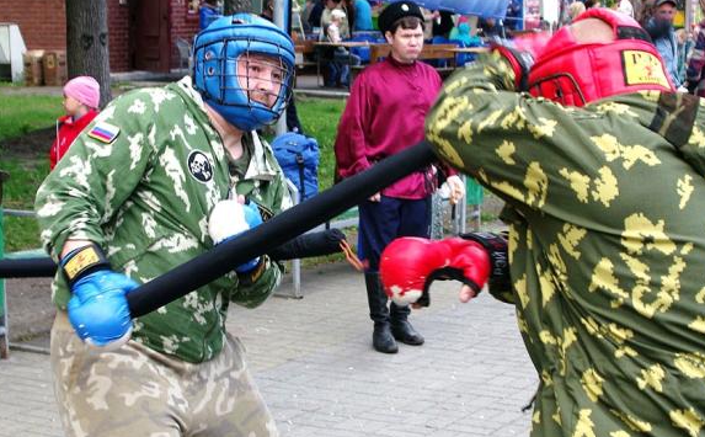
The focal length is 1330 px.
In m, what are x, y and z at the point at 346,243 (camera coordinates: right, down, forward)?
(-0.02, 0.07, 3.57)

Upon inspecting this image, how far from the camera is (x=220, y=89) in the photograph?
12.2 ft

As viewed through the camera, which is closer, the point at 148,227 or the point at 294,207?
the point at 294,207

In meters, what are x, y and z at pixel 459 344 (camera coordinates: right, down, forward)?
(0.66, 0.78, 8.19)

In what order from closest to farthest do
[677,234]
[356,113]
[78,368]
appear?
[677,234] < [78,368] < [356,113]

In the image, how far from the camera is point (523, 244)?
2.90 m

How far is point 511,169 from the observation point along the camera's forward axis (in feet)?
8.95

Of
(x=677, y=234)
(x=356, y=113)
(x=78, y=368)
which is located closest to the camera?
(x=677, y=234)

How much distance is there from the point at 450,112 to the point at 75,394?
142 cm

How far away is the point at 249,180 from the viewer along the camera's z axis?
12.8 feet

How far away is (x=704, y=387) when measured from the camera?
2.71m

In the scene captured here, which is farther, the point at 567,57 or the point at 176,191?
the point at 176,191

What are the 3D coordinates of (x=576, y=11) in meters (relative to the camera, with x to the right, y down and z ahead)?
(2.44, -2.26, 14.43)

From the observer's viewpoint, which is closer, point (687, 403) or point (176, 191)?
point (687, 403)

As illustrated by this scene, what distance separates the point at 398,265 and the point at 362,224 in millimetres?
4995

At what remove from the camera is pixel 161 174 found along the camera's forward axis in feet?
11.8

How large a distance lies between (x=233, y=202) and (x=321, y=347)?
15.4ft

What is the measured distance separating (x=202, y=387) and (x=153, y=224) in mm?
485

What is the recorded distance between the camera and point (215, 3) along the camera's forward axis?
90.9ft

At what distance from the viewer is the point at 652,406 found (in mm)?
2724

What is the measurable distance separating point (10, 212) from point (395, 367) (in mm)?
2582

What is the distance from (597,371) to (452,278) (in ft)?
1.35

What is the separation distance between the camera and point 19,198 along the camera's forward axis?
11969mm
